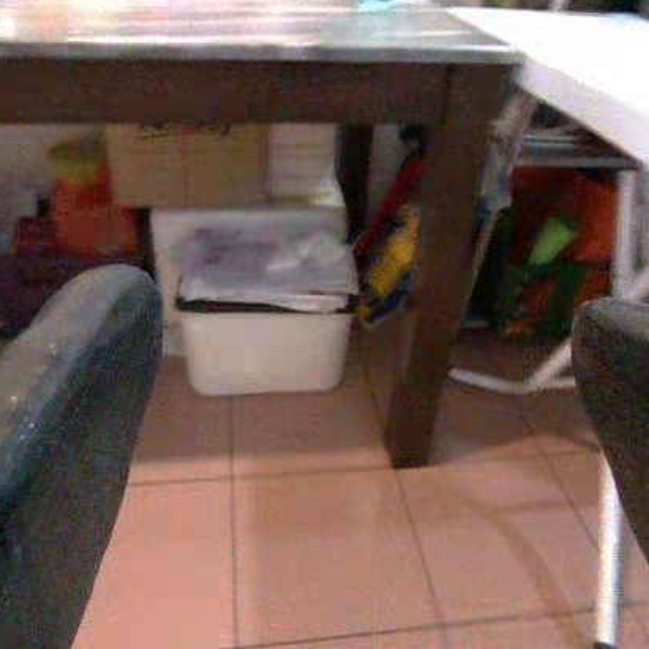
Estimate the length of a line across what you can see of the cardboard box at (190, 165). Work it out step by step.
Real size ≈ 28.9 cm
Endpoints: (111, 165), (267, 165)
Apparent size = 267 - 111 = 156 px
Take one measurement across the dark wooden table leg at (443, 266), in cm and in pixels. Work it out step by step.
Real size ≈ 7.7 cm
Endpoints: (417, 261), (469, 271)
Apparent size = √((469 - 417)² + (271 - 261)²) = 53 px
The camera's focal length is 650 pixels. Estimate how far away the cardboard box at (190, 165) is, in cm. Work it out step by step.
Depth = focal length × real size / apparent size = 650 × 28.9 / 156 = 120.4 cm
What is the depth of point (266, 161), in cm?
123.8
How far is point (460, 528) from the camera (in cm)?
99.8
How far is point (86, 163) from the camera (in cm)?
123.3
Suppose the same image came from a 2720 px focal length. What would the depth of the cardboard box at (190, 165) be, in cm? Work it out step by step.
Depth = focal length × real size / apparent size = 2720 × 28.9 / 156 = 503.9 cm
